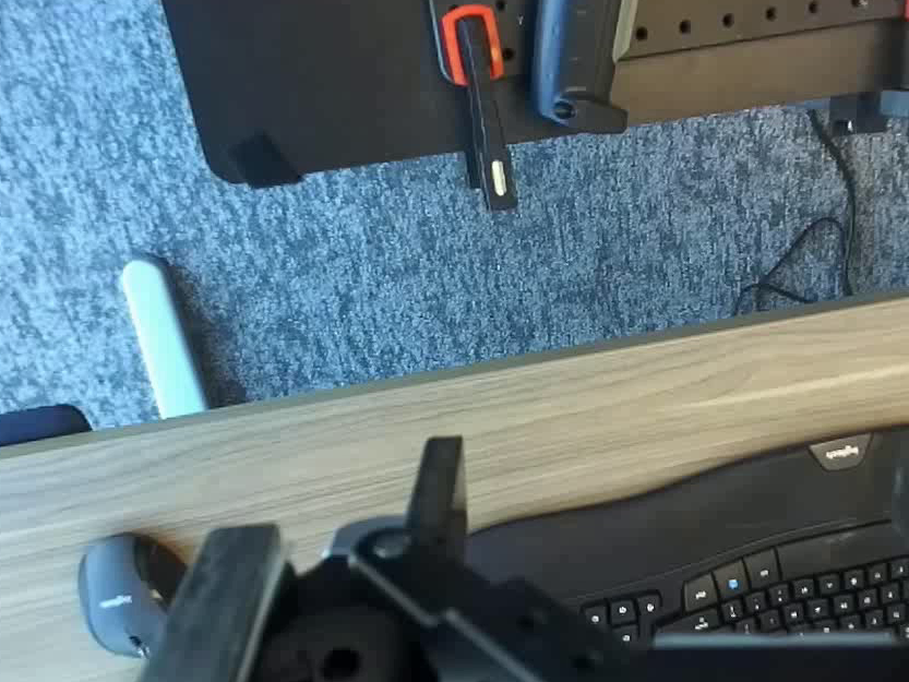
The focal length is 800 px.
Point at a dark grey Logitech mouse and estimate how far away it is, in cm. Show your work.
Position in the image: (132, 569)
Edge pixels: (104, 646), (143, 536)
Apparent span = sqrt((143 - 104)^2 + (646 - 536)^2) = 117 px
Actual span: about 7.8 cm
Depth = focal length * actual span / apparent span = 800 * 7.8 / 117 = 53.3 cm
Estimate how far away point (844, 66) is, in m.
0.488
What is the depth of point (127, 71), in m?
1.079
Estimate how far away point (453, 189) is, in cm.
120.3
